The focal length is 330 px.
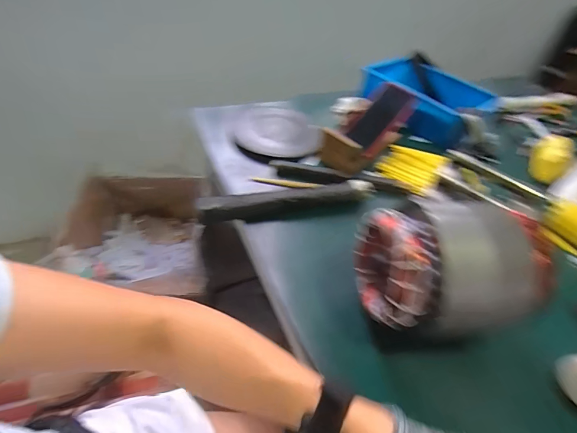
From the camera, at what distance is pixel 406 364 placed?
0.41 metres

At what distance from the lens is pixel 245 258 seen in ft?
2.96

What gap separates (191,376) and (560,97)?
4.172ft

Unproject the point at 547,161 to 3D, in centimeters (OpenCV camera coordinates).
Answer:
(54.7, -11.7, 70.3)

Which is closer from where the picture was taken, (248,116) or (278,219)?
(278,219)

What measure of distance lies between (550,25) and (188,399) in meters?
2.12

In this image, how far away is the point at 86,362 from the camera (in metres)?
0.25

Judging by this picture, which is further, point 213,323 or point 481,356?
point 481,356

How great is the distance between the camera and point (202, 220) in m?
0.50

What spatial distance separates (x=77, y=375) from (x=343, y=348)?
0.45 metres

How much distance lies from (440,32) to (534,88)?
25.15 inches

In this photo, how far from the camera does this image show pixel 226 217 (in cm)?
51.3

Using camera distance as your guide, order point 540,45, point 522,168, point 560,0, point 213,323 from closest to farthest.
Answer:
1. point 213,323
2. point 522,168
3. point 560,0
4. point 540,45

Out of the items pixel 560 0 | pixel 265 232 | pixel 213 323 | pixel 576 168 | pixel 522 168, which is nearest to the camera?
pixel 213 323

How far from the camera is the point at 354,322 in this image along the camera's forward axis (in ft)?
1.38

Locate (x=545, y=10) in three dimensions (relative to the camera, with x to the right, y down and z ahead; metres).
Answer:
(1.181, -0.943, 1.524)

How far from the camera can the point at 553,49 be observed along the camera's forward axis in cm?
164.2

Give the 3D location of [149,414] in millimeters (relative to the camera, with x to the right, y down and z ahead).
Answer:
(-199, 284, 478)

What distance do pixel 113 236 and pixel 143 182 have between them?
0.638 feet

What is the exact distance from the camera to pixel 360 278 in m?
0.45

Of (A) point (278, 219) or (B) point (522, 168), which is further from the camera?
(B) point (522, 168)

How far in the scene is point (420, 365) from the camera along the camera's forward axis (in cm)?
40.4

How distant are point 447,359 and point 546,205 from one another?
396mm
